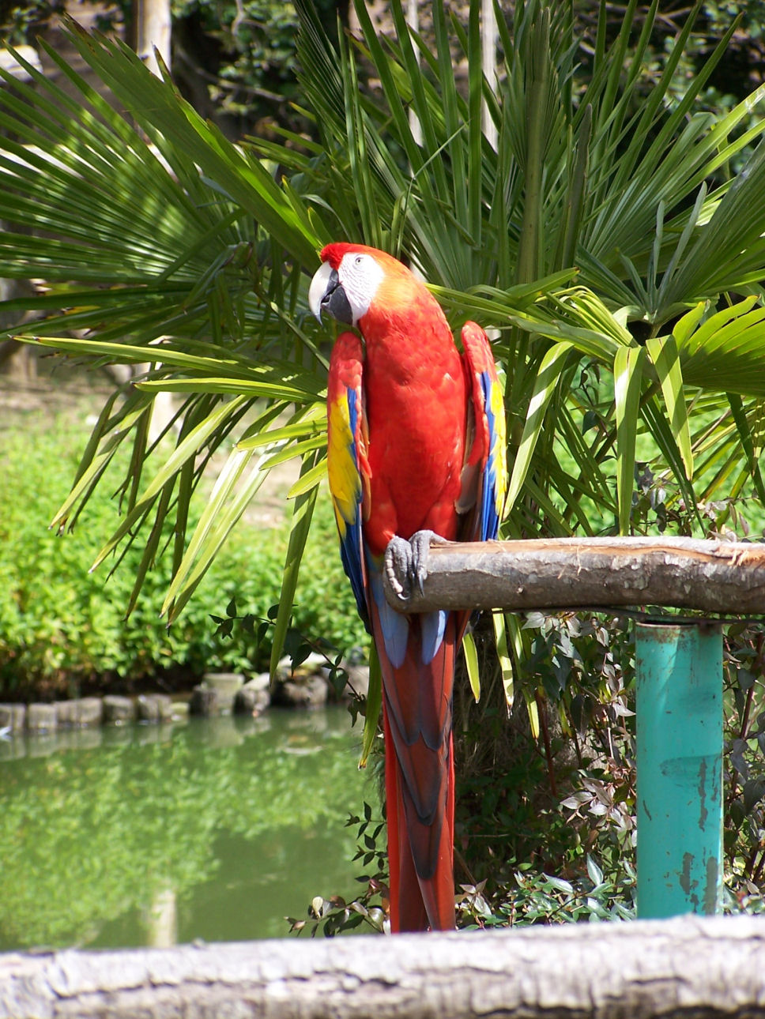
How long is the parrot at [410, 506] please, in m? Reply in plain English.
0.87 m.
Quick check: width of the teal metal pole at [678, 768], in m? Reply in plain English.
Maybe 0.09 m.
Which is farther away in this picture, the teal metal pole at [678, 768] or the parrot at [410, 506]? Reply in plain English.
I'd go with the parrot.
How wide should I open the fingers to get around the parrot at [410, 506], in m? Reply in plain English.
It's about 0.20 m across.
